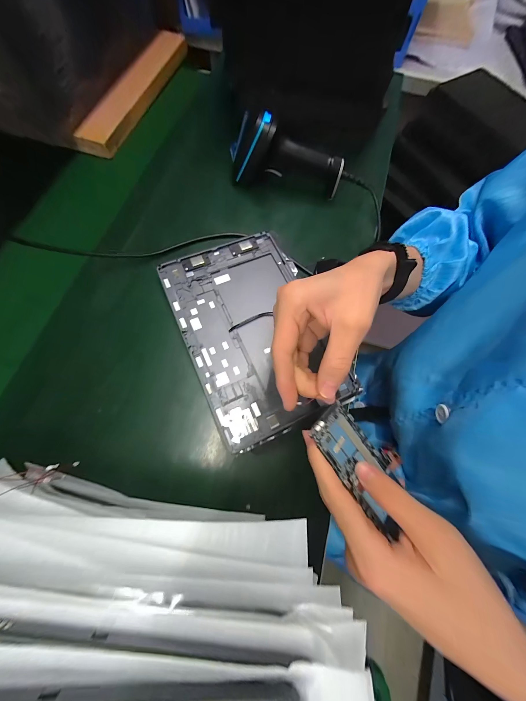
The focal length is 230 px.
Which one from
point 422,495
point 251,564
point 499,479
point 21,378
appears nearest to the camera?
point 251,564

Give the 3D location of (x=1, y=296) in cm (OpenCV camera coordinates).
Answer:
(-33.2, -6.9, 29.1)

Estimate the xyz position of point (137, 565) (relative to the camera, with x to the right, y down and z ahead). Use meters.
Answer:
(-0.067, 0.114, 0.122)

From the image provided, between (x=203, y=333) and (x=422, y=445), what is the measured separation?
28.2 centimetres

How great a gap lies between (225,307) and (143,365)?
0.127 meters

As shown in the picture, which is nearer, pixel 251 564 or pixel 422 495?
pixel 251 564

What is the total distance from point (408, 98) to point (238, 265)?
63.6cm

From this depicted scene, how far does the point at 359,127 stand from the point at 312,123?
0.278 ft

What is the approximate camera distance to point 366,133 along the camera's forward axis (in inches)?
16.08

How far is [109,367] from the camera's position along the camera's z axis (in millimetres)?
283

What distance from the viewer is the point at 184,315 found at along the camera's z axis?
0.293 meters

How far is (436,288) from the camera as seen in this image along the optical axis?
26.4 cm

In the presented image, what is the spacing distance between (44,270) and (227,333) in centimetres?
26.2

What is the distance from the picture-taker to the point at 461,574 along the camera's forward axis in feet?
0.463

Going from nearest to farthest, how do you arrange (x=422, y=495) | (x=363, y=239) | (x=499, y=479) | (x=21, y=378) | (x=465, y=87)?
1. (x=499, y=479)
2. (x=422, y=495)
3. (x=21, y=378)
4. (x=363, y=239)
5. (x=465, y=87)

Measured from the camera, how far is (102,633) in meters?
0.091

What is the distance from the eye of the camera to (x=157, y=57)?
0.467m

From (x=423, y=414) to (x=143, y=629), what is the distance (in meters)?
0.289

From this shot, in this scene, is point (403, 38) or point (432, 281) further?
point (403, 38)

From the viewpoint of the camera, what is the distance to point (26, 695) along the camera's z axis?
79mm

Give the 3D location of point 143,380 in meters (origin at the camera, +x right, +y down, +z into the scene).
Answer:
(-0.150, 0.037, 0.287)

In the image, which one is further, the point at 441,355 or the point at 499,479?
the point at 441,355

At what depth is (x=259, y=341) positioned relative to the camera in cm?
29.0
